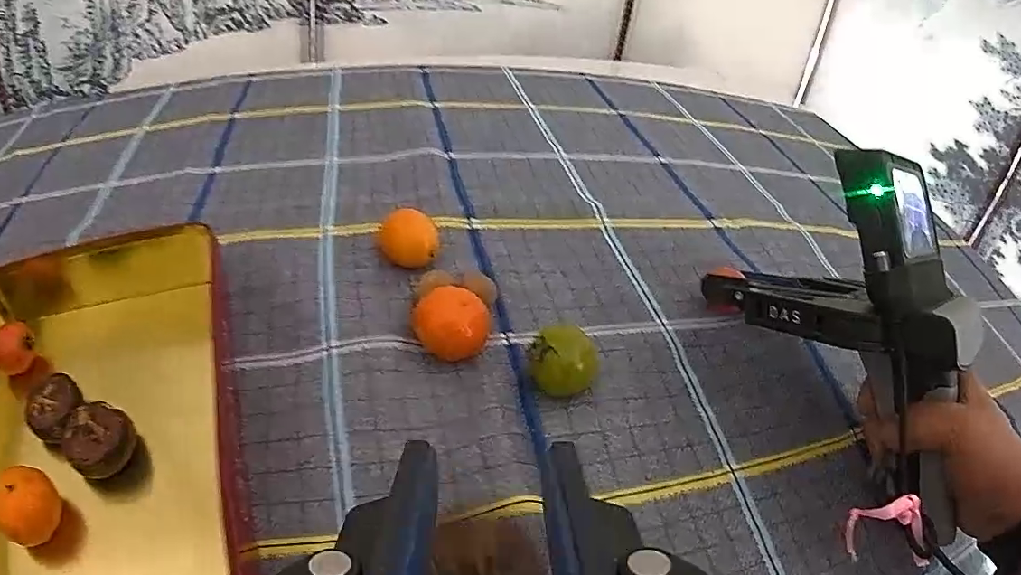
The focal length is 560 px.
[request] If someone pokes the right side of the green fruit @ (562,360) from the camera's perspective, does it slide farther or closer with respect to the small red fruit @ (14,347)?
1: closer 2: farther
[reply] 1
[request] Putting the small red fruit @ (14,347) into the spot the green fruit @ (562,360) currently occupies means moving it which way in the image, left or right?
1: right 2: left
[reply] 1
